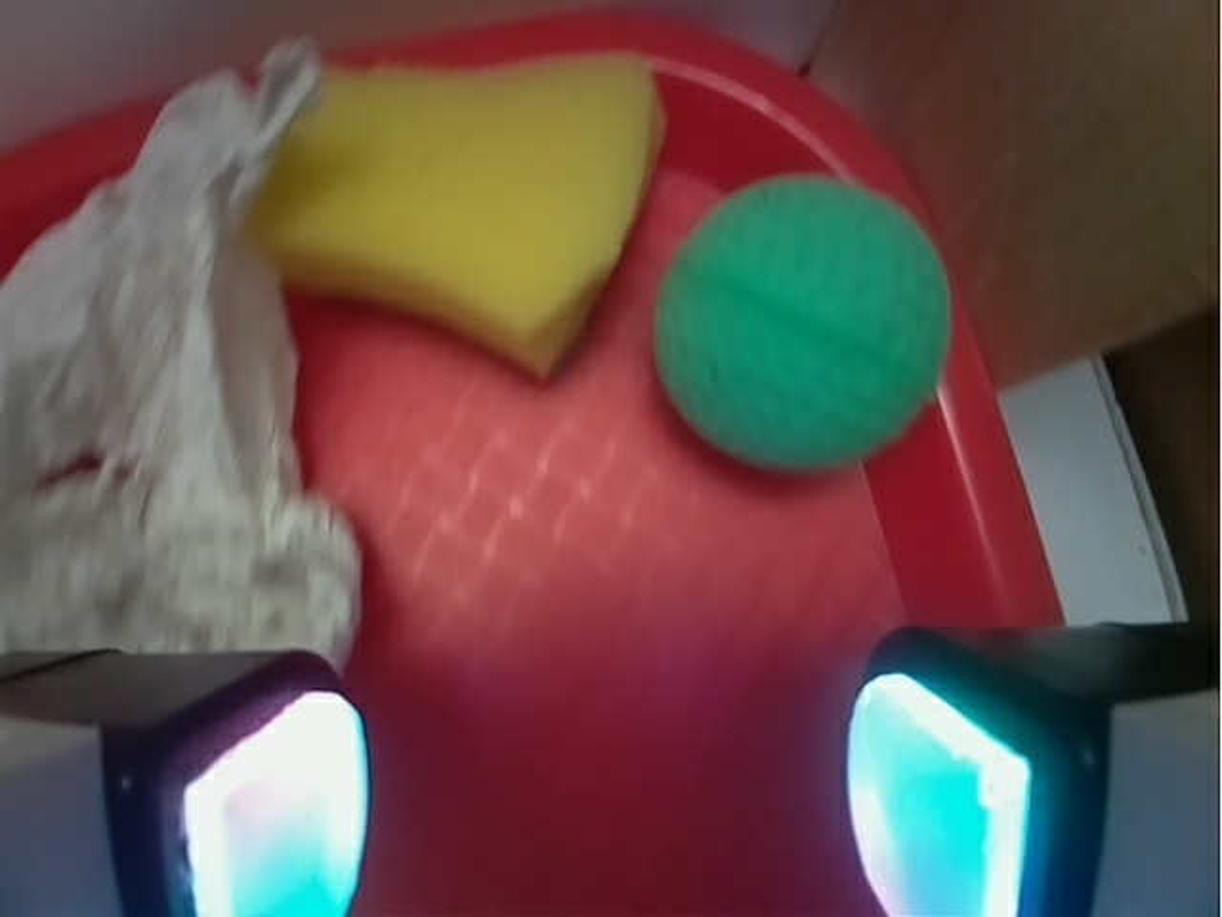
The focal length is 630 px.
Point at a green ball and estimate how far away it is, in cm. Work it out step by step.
Pixel: (802, 319)
Edge pixels: (802, 178), (802, 470)
Apparent size = 470 - 178 = 292 px
Physical size ≈ 4.2 cm
Distance from the camera = focal length · physical size / apparent size = 630 · 4.2 / 292 = 9.1 cm
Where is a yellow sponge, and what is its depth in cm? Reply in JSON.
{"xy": [468, 180], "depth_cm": 9.7}
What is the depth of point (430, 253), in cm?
9.6
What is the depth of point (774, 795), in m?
0.100
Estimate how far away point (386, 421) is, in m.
0.107
